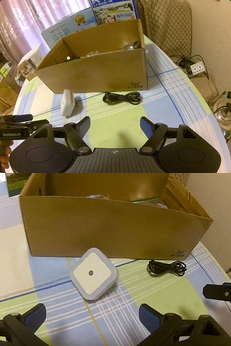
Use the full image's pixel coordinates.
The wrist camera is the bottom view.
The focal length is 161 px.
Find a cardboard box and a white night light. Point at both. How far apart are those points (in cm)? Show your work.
Cardboard box: at (108, 227), depth ≈ 24.0 cm
White night light: at (94, 273), depth ≈ 24.0 cm
Offset in the image plane ≈ 7.4 cm
Depth offset = 24.0 - 24.0 = 0.0 cm
Straight-line distance = √(offset in the image plane² + depth offset²) = √(7.4² + 0.0²) = 7.4 cm
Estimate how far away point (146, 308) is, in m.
0.128
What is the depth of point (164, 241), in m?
0.276
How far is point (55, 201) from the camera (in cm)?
19.4
